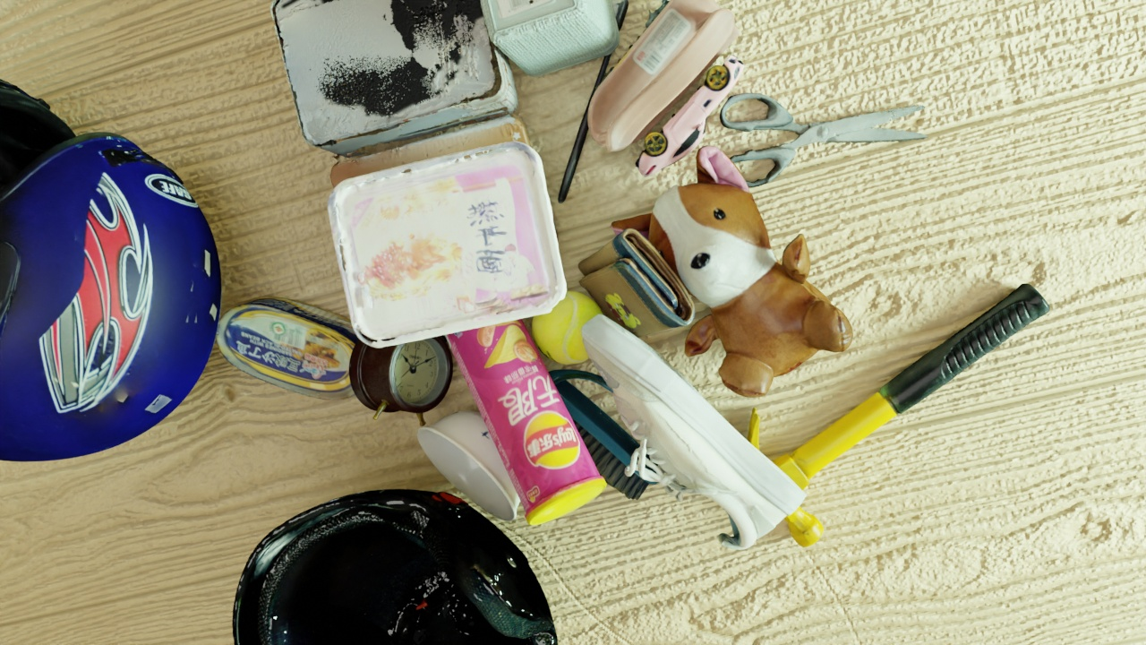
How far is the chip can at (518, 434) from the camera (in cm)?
69.8
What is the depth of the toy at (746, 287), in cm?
68.7
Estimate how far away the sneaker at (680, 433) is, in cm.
69.7
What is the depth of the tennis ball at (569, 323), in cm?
73.0
